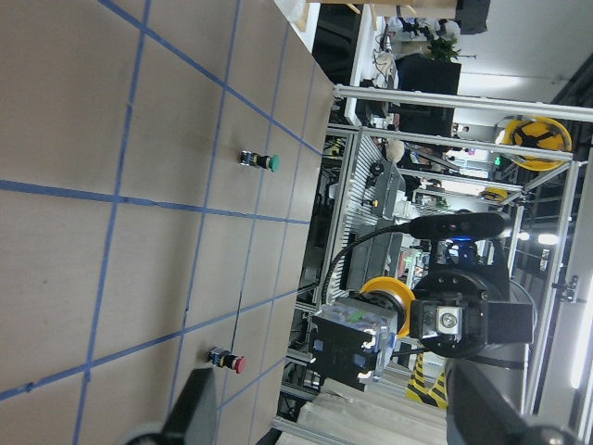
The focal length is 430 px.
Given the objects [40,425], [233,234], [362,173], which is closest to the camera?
[40,425]

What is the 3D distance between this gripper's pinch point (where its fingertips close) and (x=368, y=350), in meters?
0.125

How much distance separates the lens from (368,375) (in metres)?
0.281

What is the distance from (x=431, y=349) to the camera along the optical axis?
12.11 inches

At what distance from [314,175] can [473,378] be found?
53.13 inches

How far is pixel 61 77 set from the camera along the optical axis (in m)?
0.487

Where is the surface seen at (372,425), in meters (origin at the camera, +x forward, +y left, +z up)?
(2.034, -0.345, -0.955)

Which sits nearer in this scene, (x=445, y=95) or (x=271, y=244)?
(x=271, y=244)

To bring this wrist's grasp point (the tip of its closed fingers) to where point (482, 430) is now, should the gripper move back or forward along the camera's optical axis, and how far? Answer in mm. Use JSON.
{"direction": "back", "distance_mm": 36}

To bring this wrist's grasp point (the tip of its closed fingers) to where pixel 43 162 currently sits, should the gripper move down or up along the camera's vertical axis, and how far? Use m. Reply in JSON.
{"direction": "up", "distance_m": 0.127}

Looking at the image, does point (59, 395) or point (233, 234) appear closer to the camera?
point (59, 395)

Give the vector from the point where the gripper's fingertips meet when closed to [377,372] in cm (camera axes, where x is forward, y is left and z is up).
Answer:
(12.7, -4.0, -4.1)

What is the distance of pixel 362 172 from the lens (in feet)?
7.451

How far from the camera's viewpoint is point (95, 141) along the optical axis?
550 mm

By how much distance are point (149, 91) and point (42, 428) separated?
0.479m

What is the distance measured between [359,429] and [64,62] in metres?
1.995

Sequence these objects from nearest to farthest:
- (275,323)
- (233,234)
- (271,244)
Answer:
1. (233,234)
2. (271,244)
3. (275,323)

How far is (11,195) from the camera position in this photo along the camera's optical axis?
457 mm

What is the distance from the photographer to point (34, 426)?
1.778ft

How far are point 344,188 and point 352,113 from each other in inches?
14.07

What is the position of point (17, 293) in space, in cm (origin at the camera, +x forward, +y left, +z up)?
(48.4, 31.9, -7.8)

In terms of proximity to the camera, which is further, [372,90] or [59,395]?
[372,90]

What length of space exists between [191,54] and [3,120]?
34.4 cm

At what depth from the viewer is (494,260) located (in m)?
0.394

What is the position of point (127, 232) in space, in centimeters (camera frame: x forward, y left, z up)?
(63.9, 25.5, -1.2)

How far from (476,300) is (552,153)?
1.774 meters

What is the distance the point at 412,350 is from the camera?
33.0 centimetres
